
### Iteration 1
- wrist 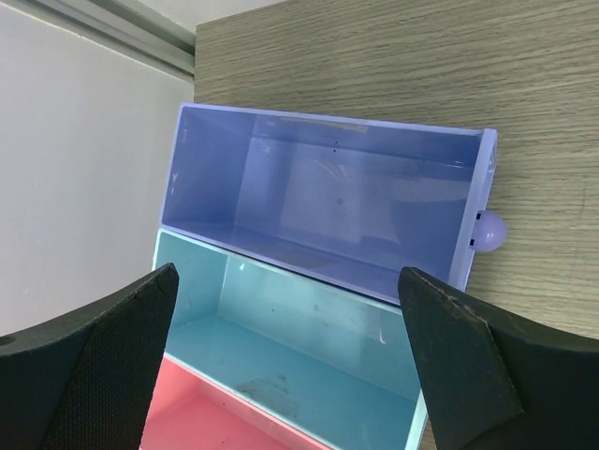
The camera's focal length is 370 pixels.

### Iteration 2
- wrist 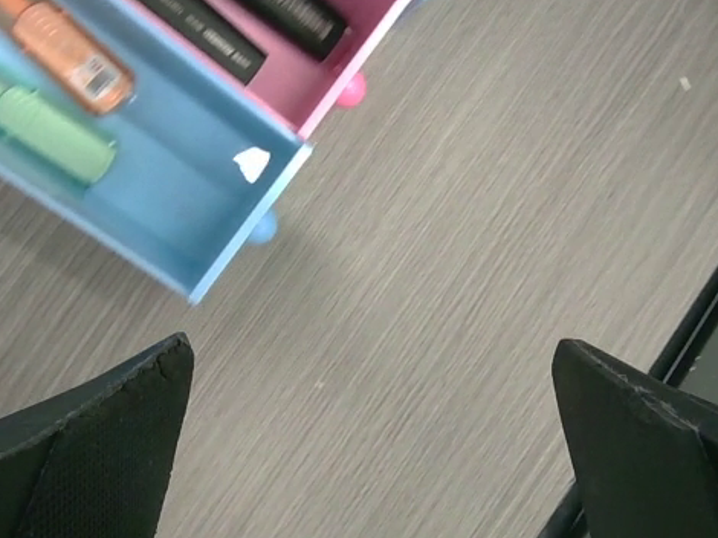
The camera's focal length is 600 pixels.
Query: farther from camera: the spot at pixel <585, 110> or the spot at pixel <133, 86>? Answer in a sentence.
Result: Measured from the camera, the farther of the spot at pixel <585, 110> and the spot at pixel <133, 86> is the spot at pixel <585, 110>.
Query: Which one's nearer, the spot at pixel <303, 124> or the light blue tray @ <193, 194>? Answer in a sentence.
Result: Looking at the spot at pixel <303, 124> and the light blue tray @ <193, 194>, what sits nearer the lens is the spot at pixel <303, 124>.
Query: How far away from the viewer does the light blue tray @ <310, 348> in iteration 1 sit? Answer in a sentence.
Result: The estimated depth of the light blue tray @ <310, 348> in iteration 1 from the camera is 25.5 centimetres.
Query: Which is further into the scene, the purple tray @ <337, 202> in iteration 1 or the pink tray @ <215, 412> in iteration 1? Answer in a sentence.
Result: Of the purple tray @ <337, 202> in iteration 1 and the pink tray @ <215, 412> in iteration 1, the camera is farther from the pink tray.
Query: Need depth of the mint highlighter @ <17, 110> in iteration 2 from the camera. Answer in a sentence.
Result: The distance between the lens and the mint highlighter @ <17, 110> in iteration 2 is 26.0 centimetres.
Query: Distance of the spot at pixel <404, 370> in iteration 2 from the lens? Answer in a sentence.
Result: The spot at pixel <404, 370> in iteration 2 is at a depth of 33.3 centimetres.
